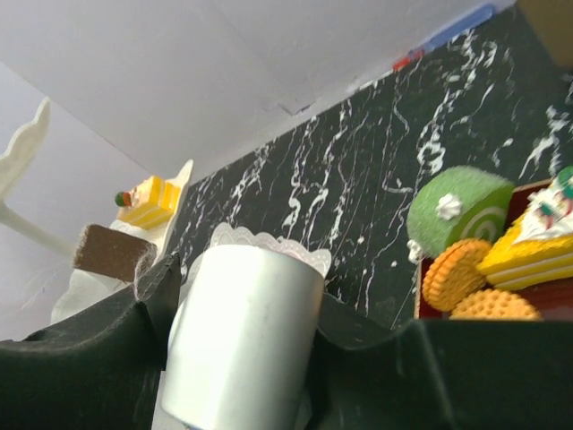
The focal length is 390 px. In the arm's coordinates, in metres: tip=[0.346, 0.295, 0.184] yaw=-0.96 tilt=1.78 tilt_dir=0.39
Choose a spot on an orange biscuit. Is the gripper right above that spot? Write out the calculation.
Orange biscuit: pixel (455, 278)
Spot straight below the gripper: (447, 424)
Offset right in the picture ≈ 0.051 m
Offset up in the picture ≈ 0.048 m
Picture right, in the arm's axes = (cos(yaw), sin(yaw)) = (cos(-0.96), sin(-0.96)) = (0.574, -0.819)
Picture up, in the arm's axes = (-sin(yaw), cos(yaw)) = (0.819, 0.574)
Move = offset right · picture right + offset up · picture up = 0.051 · (0.574, -0.819) + 0.048 · (0.819, 0.574) = (0.069, -0.014) m
New position = tip + move = (0.346, 0.295) + (0.069, -0.014) = (0.415, 0.281) m
Distance to move = √(0.069² + (-0.014)²) = 0.070 m
Lined up (within 0.02 m)? 0.070 ≥ 0.02, so no
